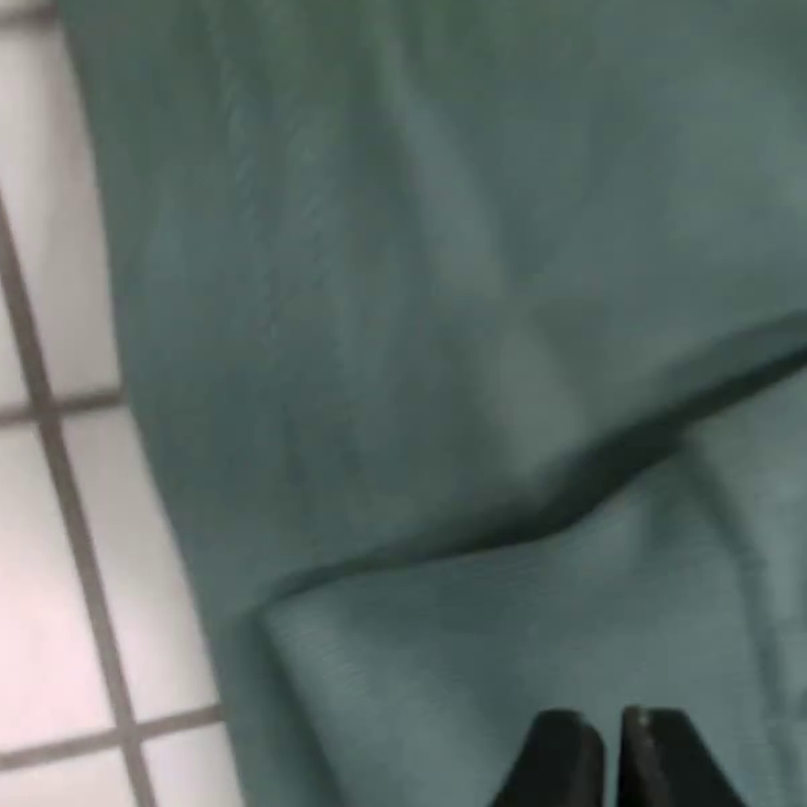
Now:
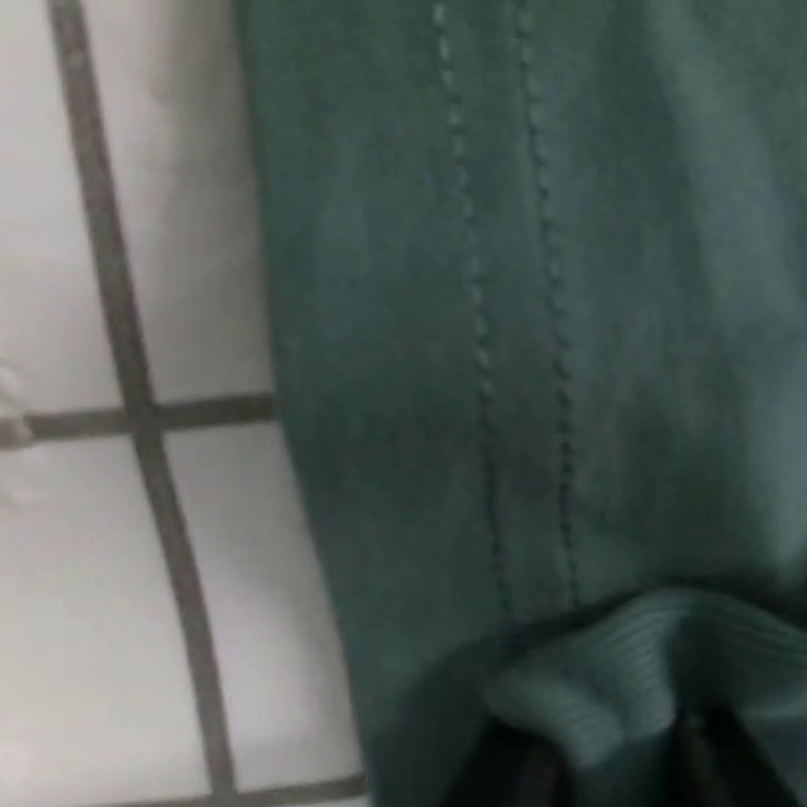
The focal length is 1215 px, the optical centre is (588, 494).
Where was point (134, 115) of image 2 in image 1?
[21, 185]
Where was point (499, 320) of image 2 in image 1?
[303, 313]
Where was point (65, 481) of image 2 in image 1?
out of view
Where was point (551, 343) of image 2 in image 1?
[345, 328]
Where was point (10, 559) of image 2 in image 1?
out of view
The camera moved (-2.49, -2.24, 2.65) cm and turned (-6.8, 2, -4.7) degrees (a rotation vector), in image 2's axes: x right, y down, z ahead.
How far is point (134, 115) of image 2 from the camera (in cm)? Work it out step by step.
Match in image 1: (21, 185)
Lens distortion: small
With the camera's turn undone = (21, 185) rotated by (6.8, -2, 4.7) degrees = (-21, -32)
Disparity in x = -21 - 134 = -155 px
Pixels from centre = -21 - 588 = -609 px
Depth = (focal length × move right - pixels from centre × move ahead) / disparity = (1215 × (-2.49) - (-609) × 2.65) / (-155) = (-3025.35 - (-1613.85)) / (-155) = -1411.5 / (-155) = 9.1 cm
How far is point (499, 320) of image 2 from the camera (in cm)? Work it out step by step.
Match in image 1: (303, 313)
Lens distortion: small
With the camera's turn undone = (303, 313) rotated by (6.8, -2, 4.7) degrees = (272, 134)
Disparity in x = 272 - 499 = -227 px
Pixels from centre = 272 - 588 = -316 px
Depth = (focal length × move right - pixels from centre × move ahead) / disparity = (1215 × (-2.49) - (-316) × 2.65) / (-227) = (-3025.35 - (-837.4)) / (-227) = -2187.95 / (-227) = 9.6 cm
